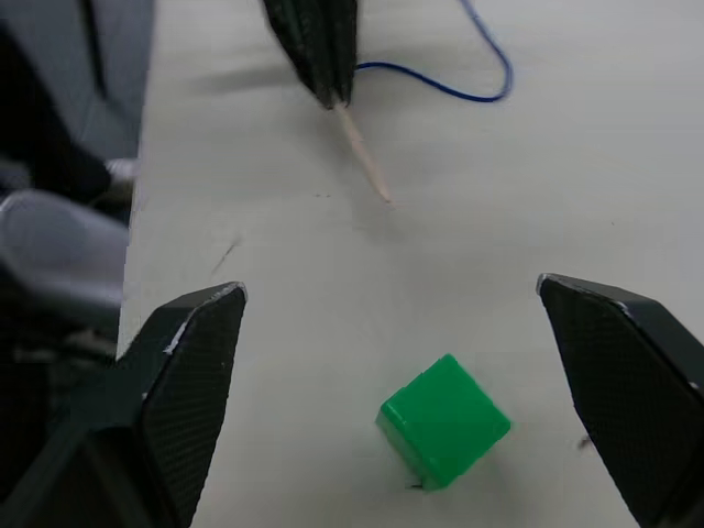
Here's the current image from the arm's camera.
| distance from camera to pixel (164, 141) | 21.4 cm. |
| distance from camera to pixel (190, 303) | 7.9 cm. |
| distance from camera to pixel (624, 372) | 7.1 cm. |
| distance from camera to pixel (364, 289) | 17.1 cm. |
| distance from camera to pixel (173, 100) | 23.0 cm. |
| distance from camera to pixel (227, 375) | 9.0 cm. |
